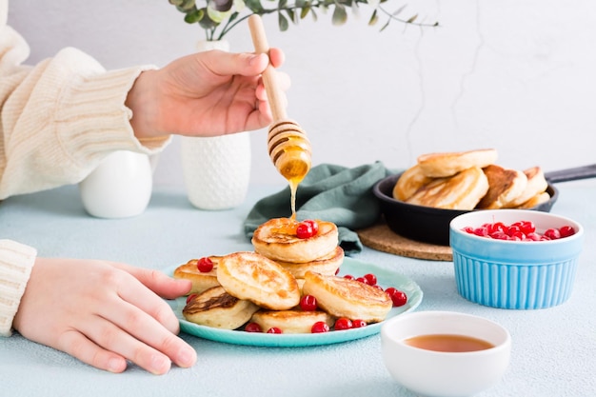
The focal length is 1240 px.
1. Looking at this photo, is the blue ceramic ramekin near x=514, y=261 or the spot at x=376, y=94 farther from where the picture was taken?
The spot at x=376, y=94
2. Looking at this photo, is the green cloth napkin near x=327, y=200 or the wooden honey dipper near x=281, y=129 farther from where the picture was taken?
The green cloth napkin
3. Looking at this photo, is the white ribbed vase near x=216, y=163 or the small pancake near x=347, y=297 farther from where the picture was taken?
The white ribbed vase
